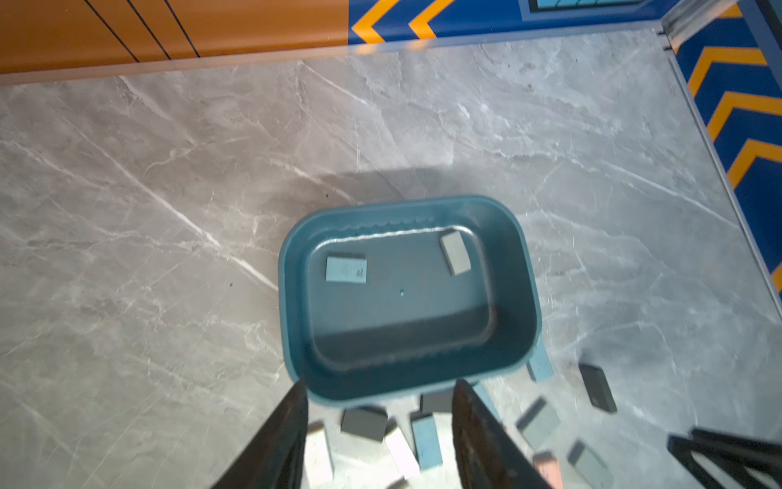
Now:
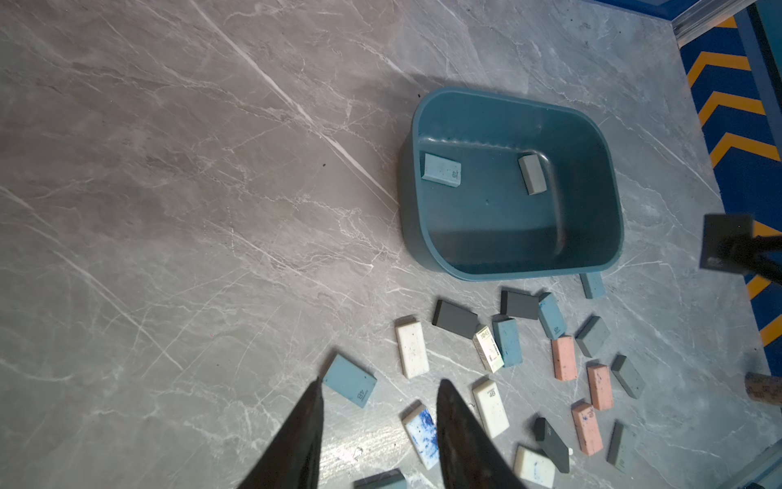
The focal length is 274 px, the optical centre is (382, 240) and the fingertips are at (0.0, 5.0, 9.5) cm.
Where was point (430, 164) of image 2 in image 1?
[332, 267]
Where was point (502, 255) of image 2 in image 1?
[422, 346]
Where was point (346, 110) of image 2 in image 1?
[252, 227]
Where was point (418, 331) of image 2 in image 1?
[321, 440]
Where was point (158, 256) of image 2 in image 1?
[89, 391]
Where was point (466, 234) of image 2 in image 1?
[377, 331]
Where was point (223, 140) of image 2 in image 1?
[141, 280]
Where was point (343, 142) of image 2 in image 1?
[249, 259]
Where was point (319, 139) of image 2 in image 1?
[227, 261]
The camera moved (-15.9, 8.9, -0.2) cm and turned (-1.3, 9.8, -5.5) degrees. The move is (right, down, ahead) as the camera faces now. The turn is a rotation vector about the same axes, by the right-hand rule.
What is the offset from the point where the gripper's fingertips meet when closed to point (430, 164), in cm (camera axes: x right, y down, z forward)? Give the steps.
Same point in image 1: (332, 267)
Lens distortion: small
Without the rotation = (332, 267) rotated by (1.3, -9.8, 5.5) degrees = (279, 254)
Disparity in x = 279 - 430 = -151 px
Pixels from centre = 279 - 382 = -103 px
Depth = (focal length · move right - pixels from centre · move ahead) / disparity = (274 · (-15.9) - (-103) · (-0.2)) / (-151) = (-4356.6 - 20.6) / (-151) = -4377.2 / (-151) = 29.0 cm
Right of the camera ≈ 5.1 cm
Down from the camera ≈ -7.5 cm
From the fingertips = (right, down, depth) - fingertips = (5.1, -7.5, 29.0) - (0.0, 5.0, 9.5) = (5.1, -12.5, 19.5) cm
Is that point where the fingertips would close? no
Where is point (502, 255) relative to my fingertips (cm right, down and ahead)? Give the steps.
Same point in image 1: (422, 346)
Lens distortion: small
Without the rotation = (422, 346) rotated by (1.3, -9.8, 5.5) degrees = (365, 339)
Disparity in x = 365 - 502 = -137 px
Pixels from centre = 365 - 382 = -17 px
Depth = (focal length · move right - pixels from centre · move ahead) / disparity = (274 · (-15.9) - (-17) · (-0.2)) / (-137) = (-4356.6 - 3.4) / (-137) = -4360 / (-137) = 31.8 cm
Right of the camera ≈ 14.0 cm
Down from the camera ≈ 1.6 cm
From the fingertips = (right, down, depth) - fingertips = (14.0, 1.6, 31.8) - (0.0, 5.0, 9.5) = (14.0, -3.4, 22.3) cm
Is that point where the fingertips would close? no
